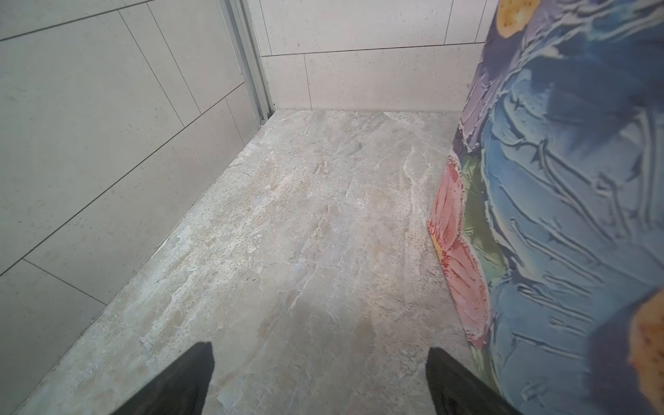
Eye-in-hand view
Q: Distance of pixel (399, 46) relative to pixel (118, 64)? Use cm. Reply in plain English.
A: The segment joining pixel (118, 64) and pixel (399, 46) has a length of 35.2 cm.
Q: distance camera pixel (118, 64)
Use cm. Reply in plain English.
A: The distance from the camera to pixel (118, 64) is 24.8 cm.
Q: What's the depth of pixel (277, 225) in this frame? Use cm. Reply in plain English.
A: Seen from the camera, pixel (277, 225) lies at a depth of 24.4 cm.
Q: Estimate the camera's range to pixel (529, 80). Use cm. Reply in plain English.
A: The distance between the lens and pixel (529, 80) is 9.1 cm.
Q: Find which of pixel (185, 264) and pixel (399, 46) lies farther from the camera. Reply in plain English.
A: Comparing how far pixel (185, 264) and pixel (399, 46) are from the camera, the farther is pixel (399, 46).
